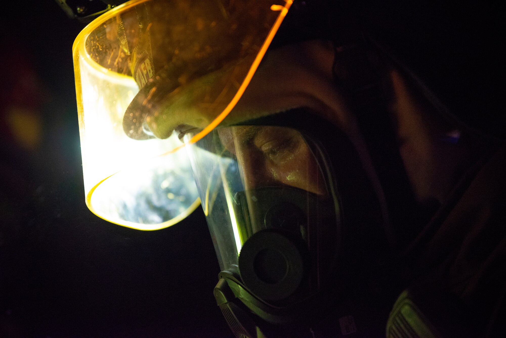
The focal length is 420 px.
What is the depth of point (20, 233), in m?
0.507
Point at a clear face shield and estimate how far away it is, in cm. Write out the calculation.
Pixel: (268, 207)
Endpoints: (231, 127), (307, 295)
Size in the image = √((307 - 231)² + (295 - 127)²) = 184 px
Real size ≈ 16.0 cm
Depth = focal length · real size / size in the image = 420 · 16.0 / 184 = 36.5 cm
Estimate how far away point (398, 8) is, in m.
0.335
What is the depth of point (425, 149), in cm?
33.6
